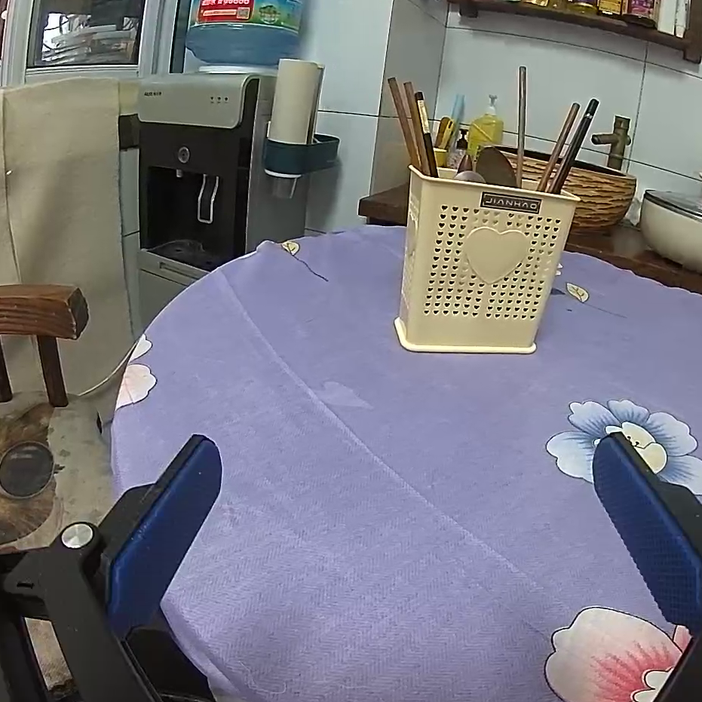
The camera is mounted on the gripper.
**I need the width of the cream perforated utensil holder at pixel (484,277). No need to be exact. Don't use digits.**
Fourteen centimetres.

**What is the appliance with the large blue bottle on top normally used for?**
It is normally used for dispensing drinking water.

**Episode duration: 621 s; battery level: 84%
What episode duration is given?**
The episode duration is 621 s.

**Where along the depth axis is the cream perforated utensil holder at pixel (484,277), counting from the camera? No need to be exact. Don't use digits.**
Thirty-nine centimetres.

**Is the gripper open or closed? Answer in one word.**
Open

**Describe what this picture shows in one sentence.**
A gripper with blue pads reaches over a table with a purple floral cloth, where a cream perforated holder full of utensils stands, with a water dispenser and a woven basket in the background.

